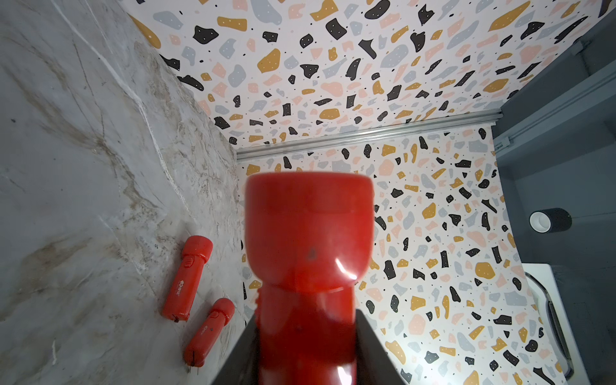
<question>Give the depth of the red flashlight located at [197, 246] relative to the camera. Use metres. Roughly is fine.</question>
<answer>That's 0.36 meters.</answer>
<question>The red flashlight located at [197, 246] width? Use metres. Roughly is fine.</question>
<answer>Approximately 0.04 meters.</answer>
